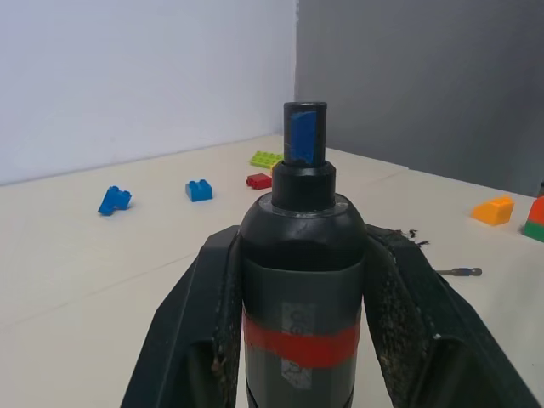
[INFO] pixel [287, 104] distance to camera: 3.0 in
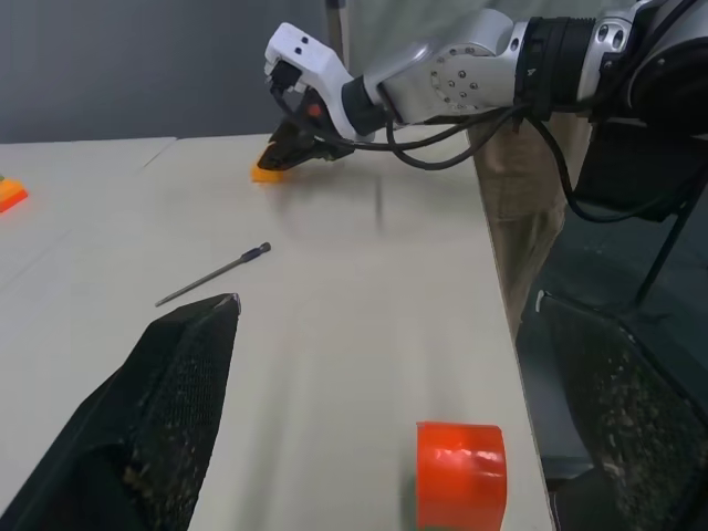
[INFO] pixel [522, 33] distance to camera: 11.2 in
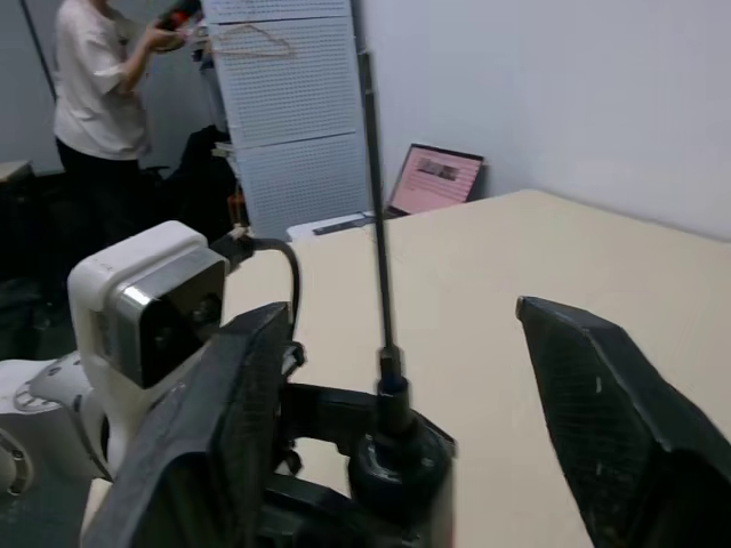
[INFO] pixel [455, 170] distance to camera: 42.5 in
